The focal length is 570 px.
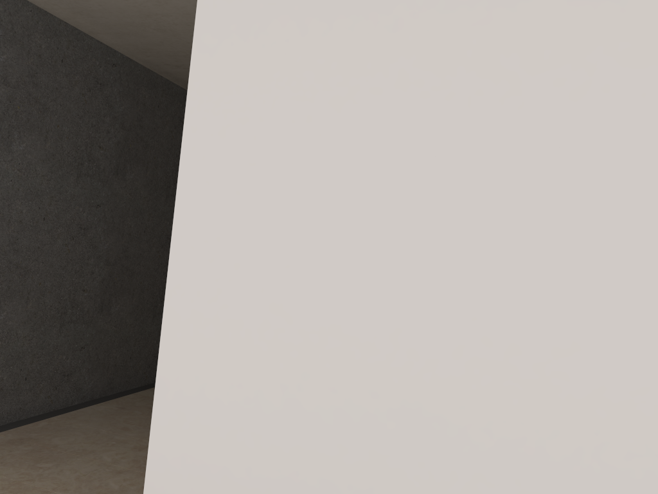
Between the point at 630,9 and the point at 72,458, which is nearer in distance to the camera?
the point at 630,9

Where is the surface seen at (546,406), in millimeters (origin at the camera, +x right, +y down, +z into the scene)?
(540, 396, 1414)

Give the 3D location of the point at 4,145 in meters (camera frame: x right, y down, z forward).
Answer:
(-1.85, -0.58, 3.25)

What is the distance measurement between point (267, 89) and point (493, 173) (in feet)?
2.34

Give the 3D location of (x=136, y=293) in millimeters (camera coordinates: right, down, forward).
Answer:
(-1514, 367, 4483)

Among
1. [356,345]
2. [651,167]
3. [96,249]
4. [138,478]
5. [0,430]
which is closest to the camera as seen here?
[651,167]

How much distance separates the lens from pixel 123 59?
4.11 meters

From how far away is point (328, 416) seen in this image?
5.23ft

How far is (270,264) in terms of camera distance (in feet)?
5.50

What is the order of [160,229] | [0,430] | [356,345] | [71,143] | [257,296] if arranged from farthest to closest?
[160,229], [71,143], [0,430], [257,296], [356,345]

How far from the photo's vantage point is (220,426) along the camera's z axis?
1.70 m

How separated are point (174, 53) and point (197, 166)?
8.34ft

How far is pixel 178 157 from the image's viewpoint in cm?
485

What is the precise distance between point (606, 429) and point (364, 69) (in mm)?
1126

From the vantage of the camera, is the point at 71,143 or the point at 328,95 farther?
the point at 71,143

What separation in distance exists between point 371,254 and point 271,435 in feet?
1.97

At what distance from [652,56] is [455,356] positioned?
88 cm

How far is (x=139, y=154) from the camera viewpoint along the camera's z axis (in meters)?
4.36

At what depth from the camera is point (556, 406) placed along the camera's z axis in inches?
55.4

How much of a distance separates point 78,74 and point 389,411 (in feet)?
10.6

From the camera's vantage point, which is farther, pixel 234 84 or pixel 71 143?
pixel 71 143

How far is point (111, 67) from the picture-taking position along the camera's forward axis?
157 inches

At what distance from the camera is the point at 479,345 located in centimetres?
147
